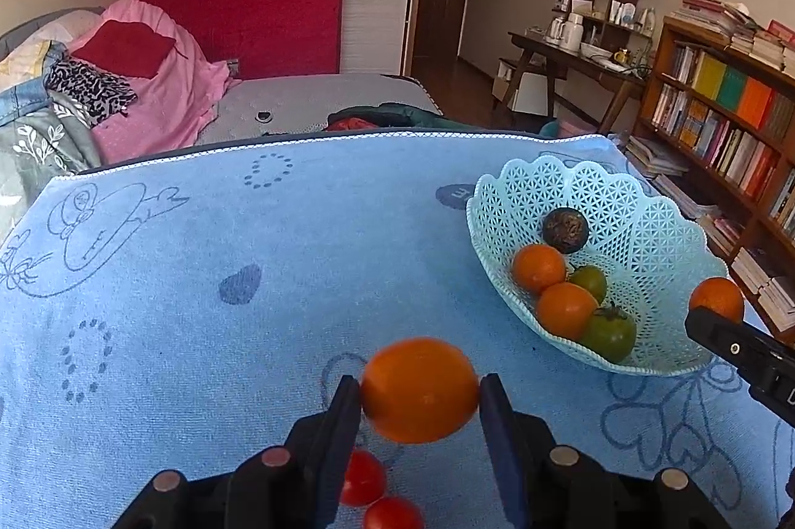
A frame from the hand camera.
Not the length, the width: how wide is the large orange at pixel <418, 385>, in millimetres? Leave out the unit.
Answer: 38
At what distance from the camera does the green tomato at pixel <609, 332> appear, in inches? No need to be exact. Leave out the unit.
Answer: 8
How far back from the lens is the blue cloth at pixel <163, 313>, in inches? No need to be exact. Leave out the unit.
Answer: 8
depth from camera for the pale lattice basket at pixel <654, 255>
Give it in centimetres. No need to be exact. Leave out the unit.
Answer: 29
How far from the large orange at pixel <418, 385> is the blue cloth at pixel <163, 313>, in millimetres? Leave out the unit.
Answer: 203
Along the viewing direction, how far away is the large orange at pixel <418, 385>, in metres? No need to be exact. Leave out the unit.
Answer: 0.11
